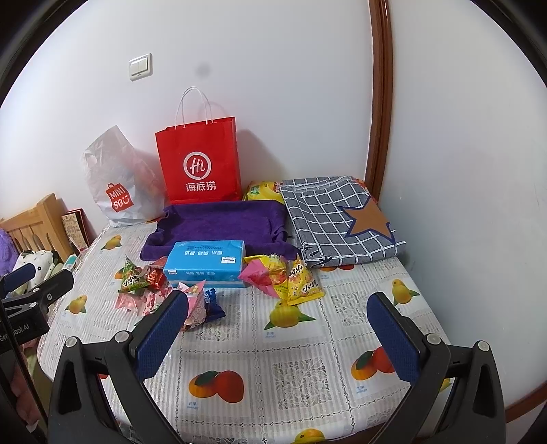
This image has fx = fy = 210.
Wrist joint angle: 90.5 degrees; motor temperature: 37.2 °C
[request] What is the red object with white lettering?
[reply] It is a shopping bag.
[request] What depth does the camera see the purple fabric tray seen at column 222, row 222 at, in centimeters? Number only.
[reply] 57.6
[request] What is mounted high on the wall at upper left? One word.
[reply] Switch
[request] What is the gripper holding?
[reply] Nothing
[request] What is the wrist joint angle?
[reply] The wrist joint angle is 90.5 degrees.
